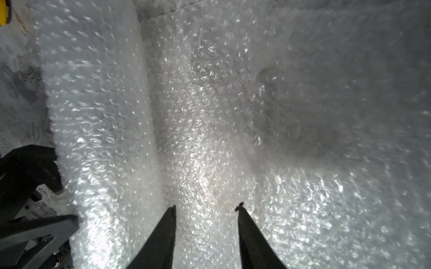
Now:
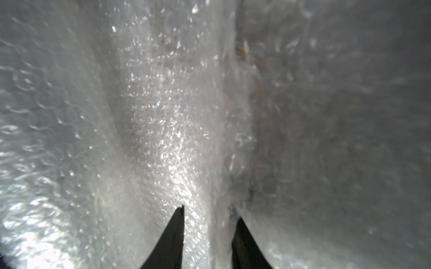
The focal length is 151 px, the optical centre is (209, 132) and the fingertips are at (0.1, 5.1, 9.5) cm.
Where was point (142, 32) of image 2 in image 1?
[185, 64]
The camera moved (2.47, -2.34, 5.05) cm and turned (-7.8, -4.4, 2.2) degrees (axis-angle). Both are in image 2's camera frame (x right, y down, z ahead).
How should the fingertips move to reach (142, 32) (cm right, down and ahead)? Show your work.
In image 1: (185, 64)
Lens distortion: small
With the camera's turn undone = (185, 64) rotated by (7.8, 4.4, -2.2) degrees = (192, 39)
Disparity in x = 192 - 142 = 50 px
Pixels from centre = 192 - 209 = -17 px
Depth = (focal length × move right - pixels from centre × move ahead) / disparity = (151 × 2.47 - (-17) × 5.05) / 50 = (372.97 - (-85.85)) / 50 = 458.82 / 50 = 9.2 cm
Right of the camera ≈ -4.1 cm
Down from the camera ≈ -5.7 cm
From the fingertips = (right, down, depth) - fingertips = (-4.1, -5.7, 9.2) - (0.1, 5.1, 9.5) = (-4.2, -10.8, -0.3) cm
Would closing now pinch that exact spot? no
